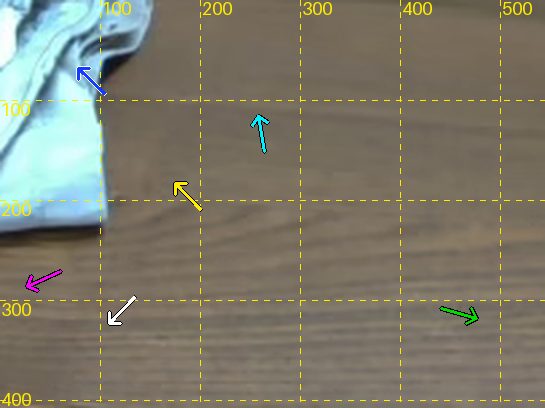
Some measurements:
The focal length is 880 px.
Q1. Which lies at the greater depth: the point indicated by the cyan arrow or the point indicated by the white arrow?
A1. point indicated by the cyan arrow

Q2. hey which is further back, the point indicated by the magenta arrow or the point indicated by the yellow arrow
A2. point indicated by the yellow arrow

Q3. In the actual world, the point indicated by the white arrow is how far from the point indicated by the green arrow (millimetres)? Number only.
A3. 148

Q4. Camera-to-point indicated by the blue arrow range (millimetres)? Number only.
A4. 442

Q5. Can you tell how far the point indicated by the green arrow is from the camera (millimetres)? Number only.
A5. 366

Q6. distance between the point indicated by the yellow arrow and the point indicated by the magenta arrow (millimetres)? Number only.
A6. 92

